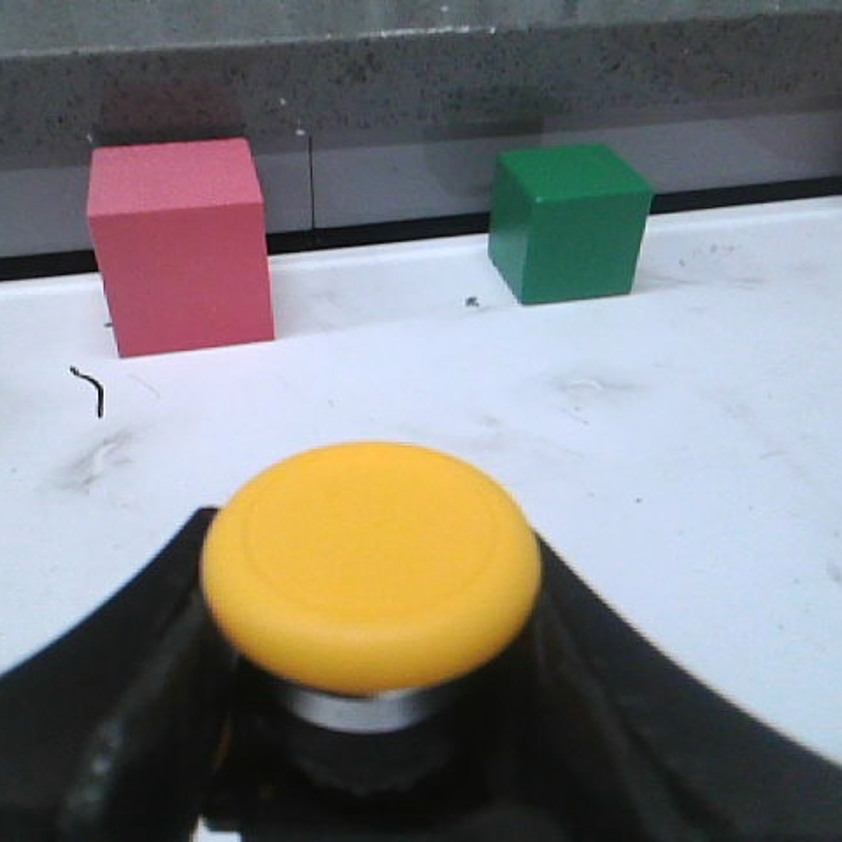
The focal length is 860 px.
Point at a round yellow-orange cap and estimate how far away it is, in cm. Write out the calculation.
Location: (371, 562)
Opposite edges: (202, 569), (539, 569)
Size in pixels = 539 − 202 = 337 px
Real size ≈ 3.7 cm
Depth = focal length × real size ÷ size in pixels = 860 × 3.7 ÷ 337 = 9.4 cm
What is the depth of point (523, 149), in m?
0.39
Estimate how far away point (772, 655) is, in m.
0.22
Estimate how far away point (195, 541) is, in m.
0.11
